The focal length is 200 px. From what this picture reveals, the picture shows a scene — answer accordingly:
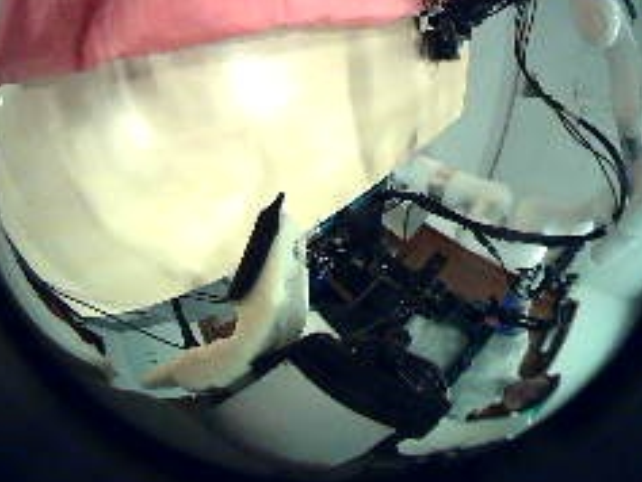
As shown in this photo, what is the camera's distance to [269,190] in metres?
0.29

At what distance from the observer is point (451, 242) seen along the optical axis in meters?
1.61

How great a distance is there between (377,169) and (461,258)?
1.53 m

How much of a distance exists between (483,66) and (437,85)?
0.72 metres

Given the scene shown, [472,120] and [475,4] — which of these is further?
[472,120]

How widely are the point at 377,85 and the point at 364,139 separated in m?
0.10

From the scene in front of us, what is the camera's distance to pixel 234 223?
30.1 centimetres

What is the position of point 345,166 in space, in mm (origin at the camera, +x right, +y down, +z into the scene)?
(43, -126, 349)

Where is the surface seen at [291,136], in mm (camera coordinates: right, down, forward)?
(-41, -130, 245)

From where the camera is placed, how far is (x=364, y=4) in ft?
0.41

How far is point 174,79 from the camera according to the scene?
127 mm

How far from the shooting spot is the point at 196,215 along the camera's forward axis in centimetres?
25.7

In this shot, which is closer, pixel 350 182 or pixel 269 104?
pixel 269 104

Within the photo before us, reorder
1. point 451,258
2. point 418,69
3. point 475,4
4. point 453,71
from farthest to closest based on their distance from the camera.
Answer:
point 451,258
point 453,71
point 418,69
point 475,4

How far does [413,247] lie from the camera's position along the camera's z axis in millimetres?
1722

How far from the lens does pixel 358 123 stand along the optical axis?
0.972 ft

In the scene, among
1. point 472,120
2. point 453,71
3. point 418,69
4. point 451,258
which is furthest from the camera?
point 451,258

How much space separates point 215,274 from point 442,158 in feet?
4.87

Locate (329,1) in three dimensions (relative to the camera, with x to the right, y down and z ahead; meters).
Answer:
(0.005, -0.235, 0.108)

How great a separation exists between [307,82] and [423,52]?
0.30m

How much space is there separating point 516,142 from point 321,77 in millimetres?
1248

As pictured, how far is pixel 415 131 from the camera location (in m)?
0.42

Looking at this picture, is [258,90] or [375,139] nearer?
[258,90]
